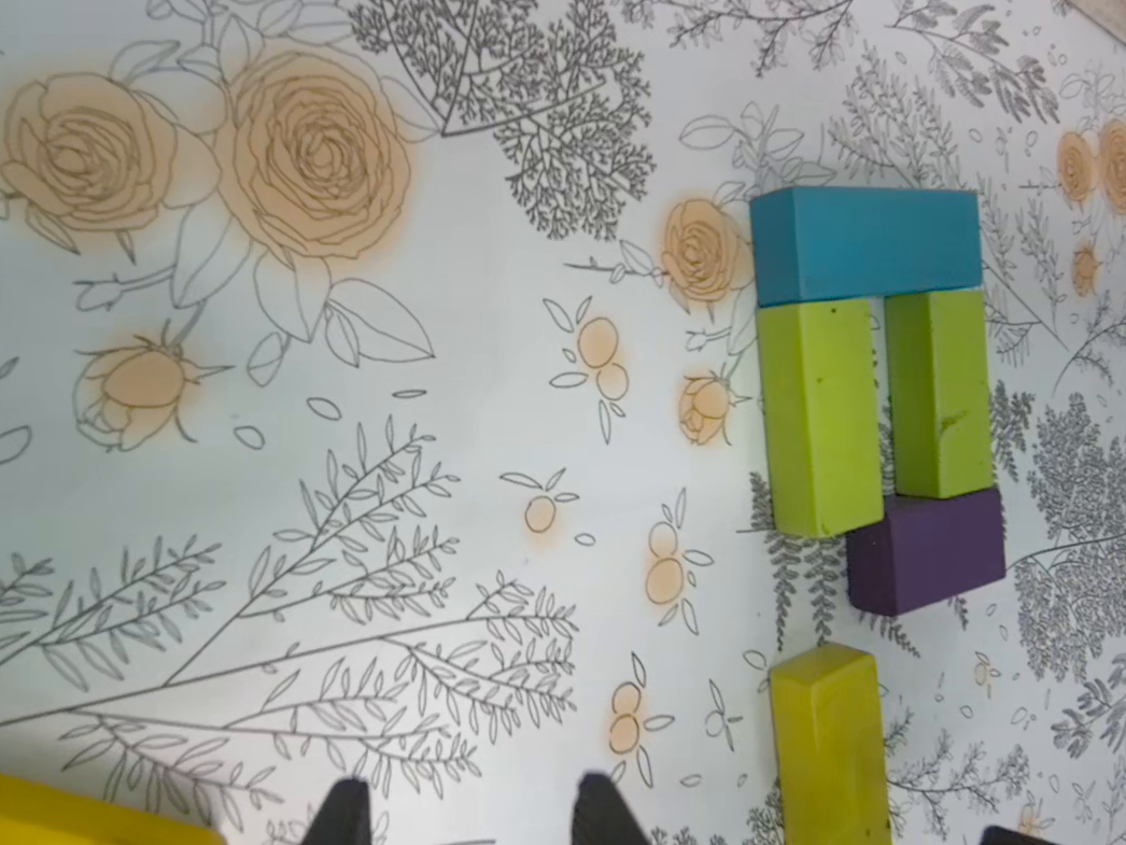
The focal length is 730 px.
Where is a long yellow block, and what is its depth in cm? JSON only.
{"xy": [827, 684], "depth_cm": 19.8}
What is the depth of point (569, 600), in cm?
17.4
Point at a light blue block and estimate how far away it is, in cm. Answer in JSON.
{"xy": [841, 244], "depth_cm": 20.1}
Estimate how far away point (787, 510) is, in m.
0.204
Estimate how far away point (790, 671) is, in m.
0.205
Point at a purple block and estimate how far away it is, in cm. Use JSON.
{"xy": [927, 553], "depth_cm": 21.8}
